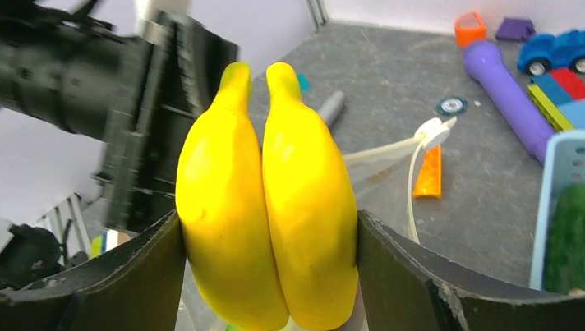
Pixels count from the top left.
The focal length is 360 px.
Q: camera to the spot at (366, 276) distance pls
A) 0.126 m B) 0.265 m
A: A)
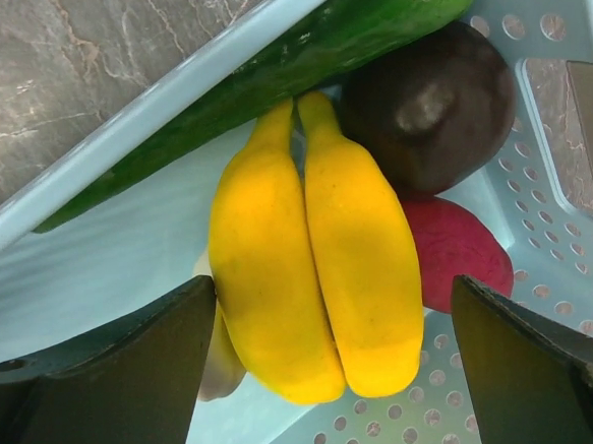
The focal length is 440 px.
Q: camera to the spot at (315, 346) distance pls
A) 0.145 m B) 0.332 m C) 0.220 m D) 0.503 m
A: A)
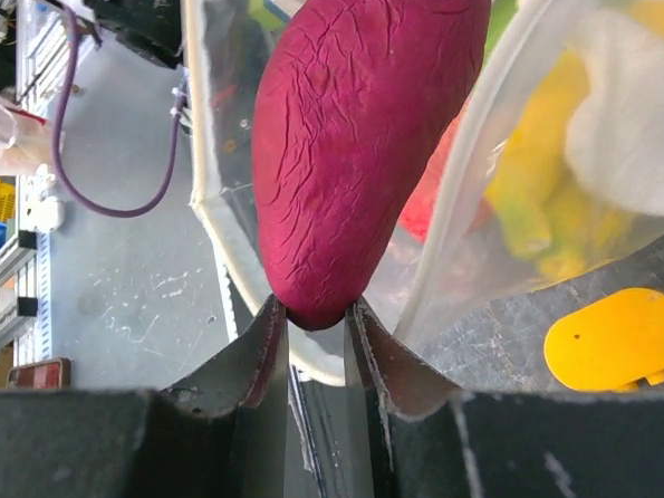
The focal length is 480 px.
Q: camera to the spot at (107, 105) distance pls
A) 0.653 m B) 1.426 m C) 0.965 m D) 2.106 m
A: A)
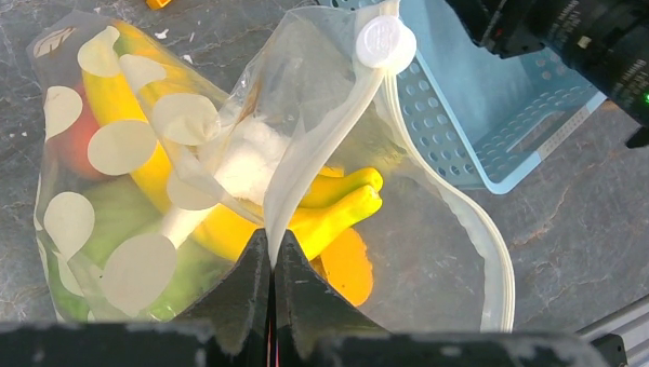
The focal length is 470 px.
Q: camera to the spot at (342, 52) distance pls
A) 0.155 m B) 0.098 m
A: A)
